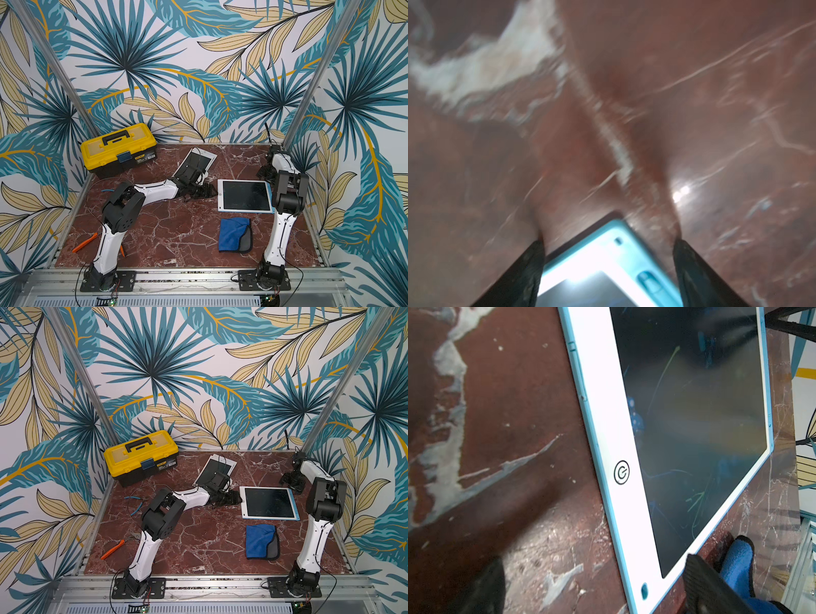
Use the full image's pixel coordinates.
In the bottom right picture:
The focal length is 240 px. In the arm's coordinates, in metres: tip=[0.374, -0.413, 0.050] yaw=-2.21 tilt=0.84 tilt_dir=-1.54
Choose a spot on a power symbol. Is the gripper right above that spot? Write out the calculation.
Power symbol: pixel (622, 471)
Where the gripper would land: (557, 540)
Error right in the image ≈ 0.038 m
Error up in the image ≈ 0.028 m
Image right, in the arm's axes = (cos(yaw), sin(yaw)) = (cos(-2.21), sin(-2.21)) = (-0.597, -0.803)
Image up, in the arm's axes = (-sin(yaw), cos(yaw)) = (0.803, -0.597)
Move = error right × image right + error up × image up = 0.038 × (-0.597, -0.803) + 0.028 × (0.803, -0.597) = (0.000, -0.047) m
Target = tip + move = (0.374, -0.413) + (0.000, -0.047) = (0.374, -0.460) m
Distance to move = √(0.000² + (-0.047)²) = 0.047 m
Lined up (within 0.02 m)? 0.047 ≥ 0.02, so no
